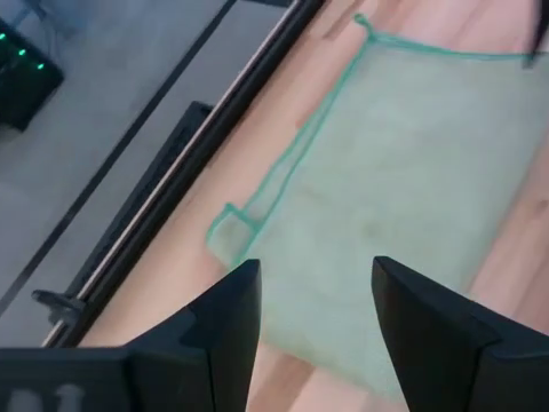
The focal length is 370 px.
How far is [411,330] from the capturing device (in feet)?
0.261

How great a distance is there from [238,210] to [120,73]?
85.82 inches

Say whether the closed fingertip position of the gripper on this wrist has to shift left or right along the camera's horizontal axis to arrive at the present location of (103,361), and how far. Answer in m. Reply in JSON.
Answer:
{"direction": "left", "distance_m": 0.028}

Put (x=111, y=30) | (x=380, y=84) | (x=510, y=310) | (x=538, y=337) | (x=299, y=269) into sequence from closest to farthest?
(x=538, y=337)
(x=510, y=310)
(x=299, y=269)
(x=380, y=84)
(x=111, y=30)

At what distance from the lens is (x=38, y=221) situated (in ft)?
6.518

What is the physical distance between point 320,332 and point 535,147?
23.0cm

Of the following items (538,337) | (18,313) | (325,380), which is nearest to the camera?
(538,337)

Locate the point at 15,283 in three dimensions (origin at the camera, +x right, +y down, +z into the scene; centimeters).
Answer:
(-130.7, 39.0, 186.8)

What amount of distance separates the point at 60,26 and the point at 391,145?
3.210m

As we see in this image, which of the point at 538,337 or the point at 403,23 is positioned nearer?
the point at 538,337

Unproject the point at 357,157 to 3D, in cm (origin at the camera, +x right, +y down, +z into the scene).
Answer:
(8.0, -4.6, 35.4)

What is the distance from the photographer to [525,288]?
258 millimetres

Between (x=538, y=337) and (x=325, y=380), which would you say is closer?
(x=538, y=337)

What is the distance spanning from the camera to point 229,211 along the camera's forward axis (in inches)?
15.23

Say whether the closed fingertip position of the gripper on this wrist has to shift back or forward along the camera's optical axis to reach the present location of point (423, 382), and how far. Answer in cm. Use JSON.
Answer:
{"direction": "back", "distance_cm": 3.4}

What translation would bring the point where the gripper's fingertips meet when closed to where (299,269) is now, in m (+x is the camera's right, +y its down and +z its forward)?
(0.010, 0.037, 0.222)

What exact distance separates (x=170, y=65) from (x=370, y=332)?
6.780ft

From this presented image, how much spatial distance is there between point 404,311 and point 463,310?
0.049 ft

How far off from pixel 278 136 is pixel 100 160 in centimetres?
183.6

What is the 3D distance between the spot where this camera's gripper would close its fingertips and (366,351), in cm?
20.5

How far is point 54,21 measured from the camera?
2.728 meters

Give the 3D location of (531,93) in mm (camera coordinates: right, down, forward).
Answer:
(221, -97, 313)

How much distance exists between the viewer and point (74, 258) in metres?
1.768

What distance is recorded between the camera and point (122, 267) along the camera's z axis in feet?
1.319

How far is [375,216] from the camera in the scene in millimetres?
323

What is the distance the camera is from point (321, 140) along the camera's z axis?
14.89 inches

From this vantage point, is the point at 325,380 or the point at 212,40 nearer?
the point at 325,380
